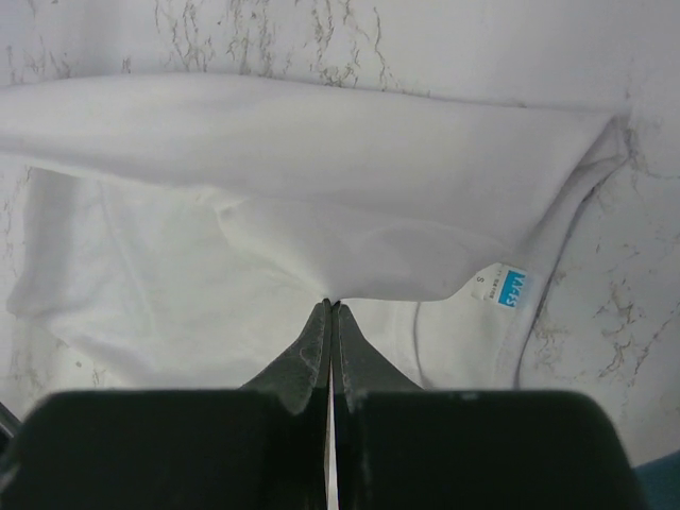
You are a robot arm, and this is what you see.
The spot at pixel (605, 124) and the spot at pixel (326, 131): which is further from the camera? spot at pixel (326, 131)
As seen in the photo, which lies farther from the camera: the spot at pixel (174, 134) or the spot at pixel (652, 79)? spot at pixel (174, 134)
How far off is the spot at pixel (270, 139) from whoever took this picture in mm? 300
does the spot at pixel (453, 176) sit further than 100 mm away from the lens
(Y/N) Y.
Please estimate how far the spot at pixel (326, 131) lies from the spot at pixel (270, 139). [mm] 44
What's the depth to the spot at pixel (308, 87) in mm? 294
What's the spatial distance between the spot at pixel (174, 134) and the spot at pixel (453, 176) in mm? 218
